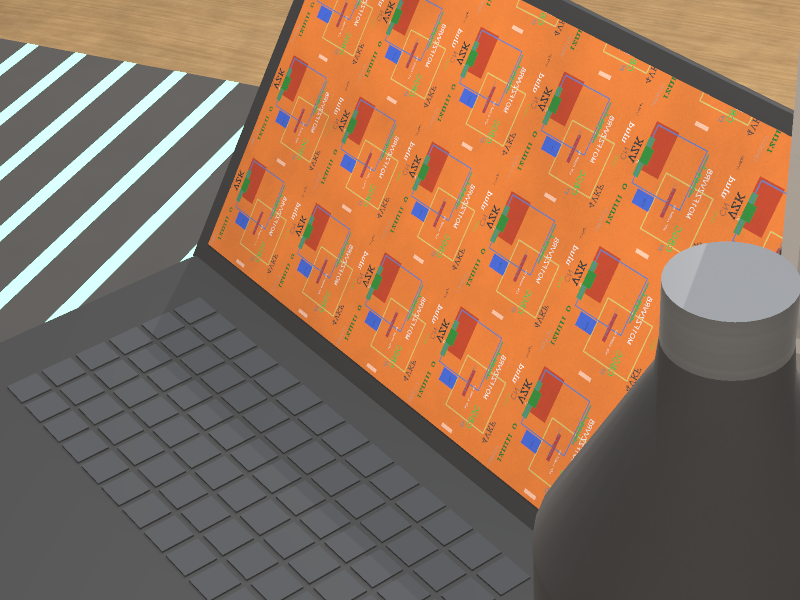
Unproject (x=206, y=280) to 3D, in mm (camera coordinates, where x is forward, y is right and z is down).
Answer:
(904, -102, -10)

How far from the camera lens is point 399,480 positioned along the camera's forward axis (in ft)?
2.521

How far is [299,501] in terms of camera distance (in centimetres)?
76.1

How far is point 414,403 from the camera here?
0.796m

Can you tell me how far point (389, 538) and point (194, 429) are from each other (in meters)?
0.120

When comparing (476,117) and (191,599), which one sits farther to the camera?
(476,117)

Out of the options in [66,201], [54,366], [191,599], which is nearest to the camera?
[191,599]

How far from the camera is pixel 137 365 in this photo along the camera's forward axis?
84.7 cm

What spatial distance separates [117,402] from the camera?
0.826 metres

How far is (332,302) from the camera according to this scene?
33.18 inches

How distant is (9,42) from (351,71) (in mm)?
400

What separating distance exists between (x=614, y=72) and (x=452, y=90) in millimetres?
95

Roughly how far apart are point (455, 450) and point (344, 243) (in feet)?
0.417

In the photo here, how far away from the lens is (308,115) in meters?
0.870

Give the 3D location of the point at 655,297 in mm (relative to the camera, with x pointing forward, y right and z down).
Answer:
(706, 105, -1)

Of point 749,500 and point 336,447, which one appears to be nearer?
point 749,500

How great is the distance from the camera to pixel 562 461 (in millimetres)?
731
